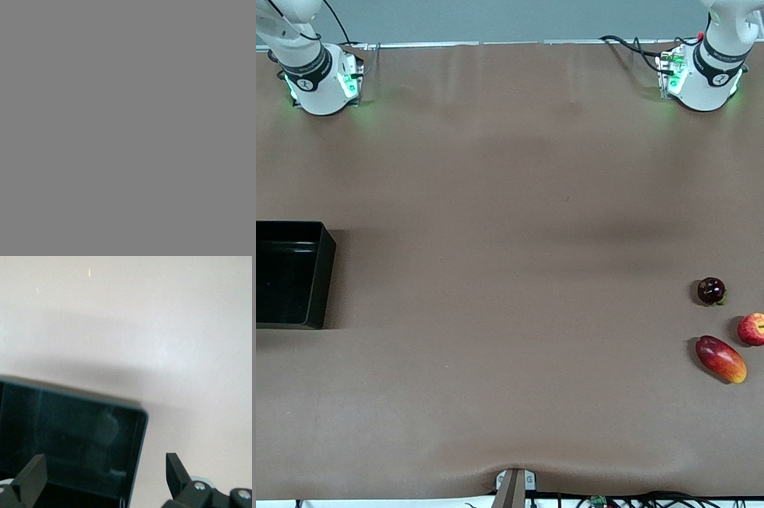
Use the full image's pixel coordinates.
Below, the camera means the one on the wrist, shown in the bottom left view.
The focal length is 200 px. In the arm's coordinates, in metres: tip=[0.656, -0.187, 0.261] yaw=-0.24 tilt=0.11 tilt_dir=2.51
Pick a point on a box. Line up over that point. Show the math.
Box: pixel (71, 424)
Spot straight below the gripper: (126, 401)
Offset right in the image ≈ -0.122 m
Offset up in the image ≈ -0.051 m
Image right, in the arm's axes = (cos(yaw), sin(yaw)) = (cos(-0.24), sin(-0.24)) = (0.971, -0.238)
Image up, in the arm's axes = (-sin(yaw), cos(yaw)) = (0.238, 0.971)
Move = offset right · image right + offset up · image up = -0.122 · (0.971, -0.238) + (-0.051) · (0.238, 0.971) = (-0.131, -0.020) m
Target = tip + move = (0.656, -0.187) + (-0.131, -0.020) = (0.525, -0.207) m
Distance to move = √((-0.131)² + (-0.020)²) = 0.133 m
Already lined up (within 0.02 m)? 0.133 ≥ 0.02, so no
